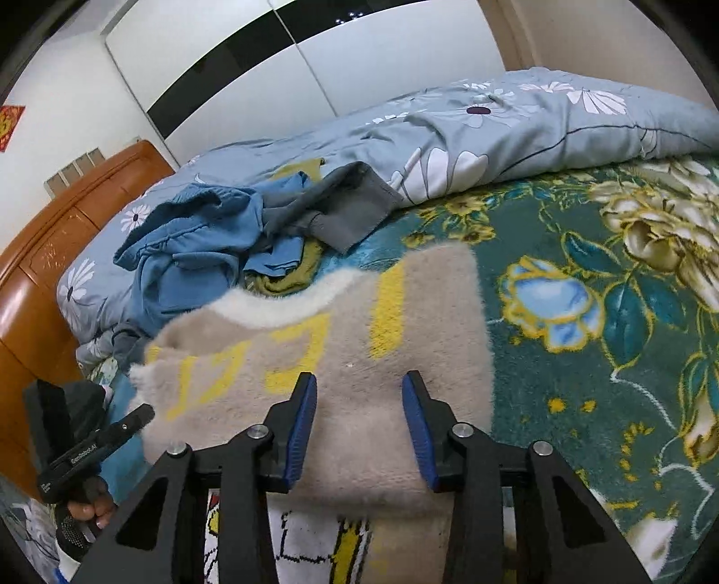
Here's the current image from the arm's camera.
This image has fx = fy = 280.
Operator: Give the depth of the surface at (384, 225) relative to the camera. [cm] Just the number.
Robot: 29.9
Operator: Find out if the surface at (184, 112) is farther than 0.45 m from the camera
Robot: yes
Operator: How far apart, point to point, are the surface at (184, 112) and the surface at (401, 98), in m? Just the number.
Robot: 1.353
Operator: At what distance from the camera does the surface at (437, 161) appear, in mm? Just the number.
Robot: 265
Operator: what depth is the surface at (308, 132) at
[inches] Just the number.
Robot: 39.6
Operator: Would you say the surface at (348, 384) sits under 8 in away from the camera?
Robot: yes
